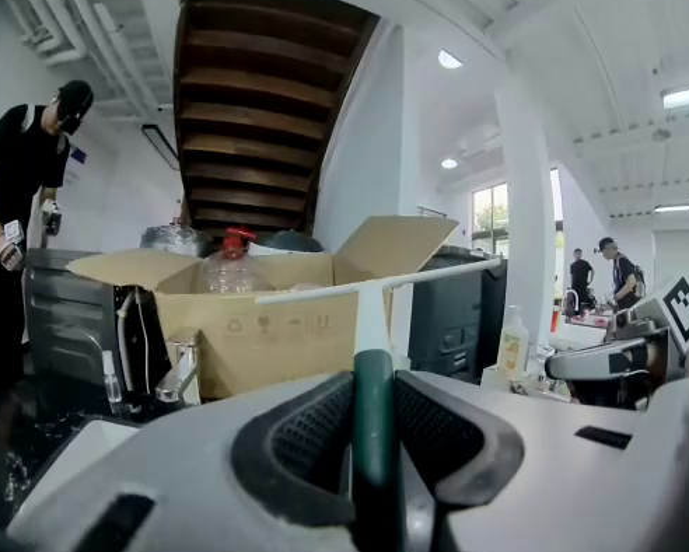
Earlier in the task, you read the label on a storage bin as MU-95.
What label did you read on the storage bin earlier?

MU-95

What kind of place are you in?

I'm indoors, in a white-walled room with a wooden staircase overhead.

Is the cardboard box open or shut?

The cardboard box is open, with its flaps spread outward.

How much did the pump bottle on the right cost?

I can't tell what the pump bottle cost from this photo.

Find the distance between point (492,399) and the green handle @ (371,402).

~54 millimetres

